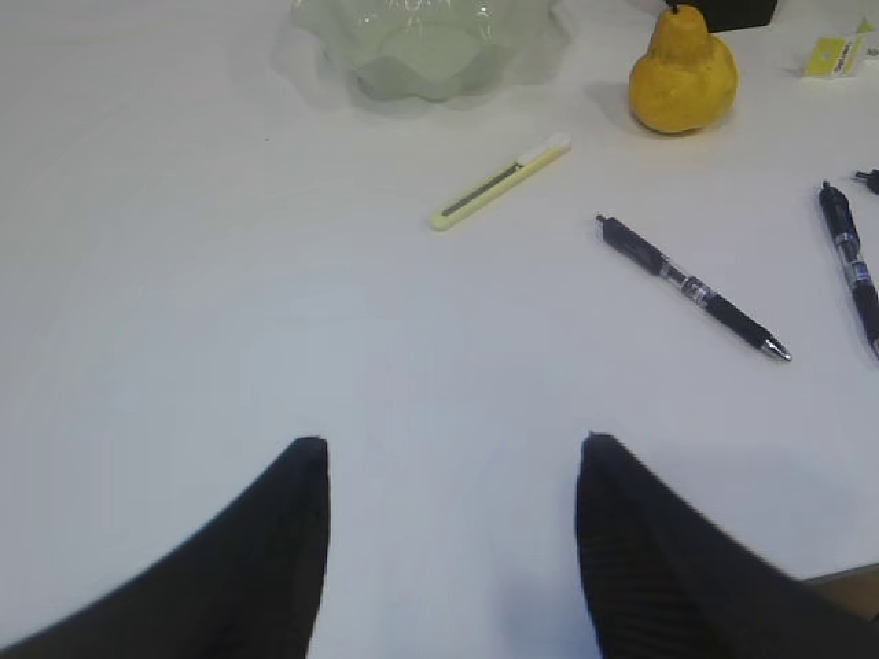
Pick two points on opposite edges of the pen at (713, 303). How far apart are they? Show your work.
True size ≈ 14.2 cm
Edge pixels: (598, 222), (791, 359)
Size in the image = √((791 - 598)² + (359 - 222)²) = 237 px
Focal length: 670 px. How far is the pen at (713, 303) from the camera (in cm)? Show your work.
Depth = focal length · true size / size in the image = 670 · 14.2 / 237 = 40.1 cm
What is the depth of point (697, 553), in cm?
8.0
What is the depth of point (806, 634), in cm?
6.4
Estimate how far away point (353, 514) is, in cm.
34.2
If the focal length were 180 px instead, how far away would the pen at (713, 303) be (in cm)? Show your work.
Depth = focal length · true size / size in the image = 180 · 14.2 / 237 = 10.8 cm
